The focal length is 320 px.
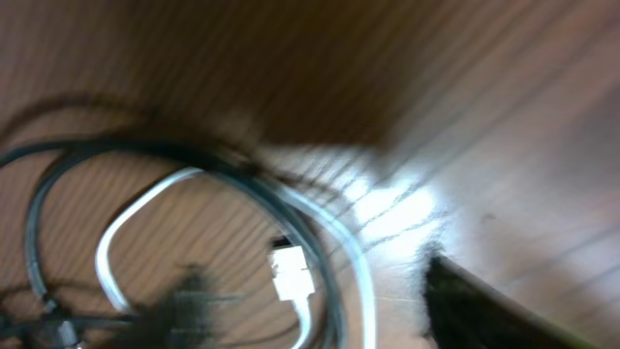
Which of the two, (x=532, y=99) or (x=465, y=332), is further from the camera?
(x=532, y=99)

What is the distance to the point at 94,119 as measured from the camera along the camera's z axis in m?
0.115

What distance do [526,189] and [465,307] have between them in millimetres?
64

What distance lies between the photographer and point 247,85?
10.8 cm

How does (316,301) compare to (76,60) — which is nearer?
(76,60)

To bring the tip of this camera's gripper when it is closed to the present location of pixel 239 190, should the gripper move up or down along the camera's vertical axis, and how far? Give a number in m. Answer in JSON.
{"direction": "up", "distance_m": 0.028}

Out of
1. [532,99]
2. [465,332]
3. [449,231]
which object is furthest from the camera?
[449,231]

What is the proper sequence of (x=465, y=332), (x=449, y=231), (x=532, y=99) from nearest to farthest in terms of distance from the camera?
(x=465, y=332)
(x=532, y=99)
(x=449, y=231)

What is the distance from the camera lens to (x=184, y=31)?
102 millimetres

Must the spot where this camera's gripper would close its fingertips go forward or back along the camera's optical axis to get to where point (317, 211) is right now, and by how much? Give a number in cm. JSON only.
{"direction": "forward", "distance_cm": 3.3}

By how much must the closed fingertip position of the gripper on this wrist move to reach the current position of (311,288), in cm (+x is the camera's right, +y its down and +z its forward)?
(0.2, 1.8, 5.0)

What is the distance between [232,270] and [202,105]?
0.075 metres

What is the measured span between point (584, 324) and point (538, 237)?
0.059 metres

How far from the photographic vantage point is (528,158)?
0.375 ft

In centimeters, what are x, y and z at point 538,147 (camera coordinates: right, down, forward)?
(8.3, -0.9, 11.2)

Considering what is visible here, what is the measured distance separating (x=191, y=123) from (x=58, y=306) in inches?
5.00

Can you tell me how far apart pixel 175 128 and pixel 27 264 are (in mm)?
107

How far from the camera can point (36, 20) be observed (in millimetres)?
102

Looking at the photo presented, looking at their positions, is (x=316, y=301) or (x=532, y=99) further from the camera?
(x=316, y=301)

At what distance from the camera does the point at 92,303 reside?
15.5 centimetres

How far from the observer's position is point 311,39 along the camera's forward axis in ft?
0.332

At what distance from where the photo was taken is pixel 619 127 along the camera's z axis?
0.355 ft

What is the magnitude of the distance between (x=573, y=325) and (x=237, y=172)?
6.69 inches

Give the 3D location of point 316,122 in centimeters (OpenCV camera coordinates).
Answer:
(0.3, -1.8, 11.2)

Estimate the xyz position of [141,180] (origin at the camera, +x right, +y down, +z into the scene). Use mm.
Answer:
(-66, 3, 125)

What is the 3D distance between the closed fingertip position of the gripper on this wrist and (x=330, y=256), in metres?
0.043

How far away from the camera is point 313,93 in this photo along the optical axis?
10.8 cm
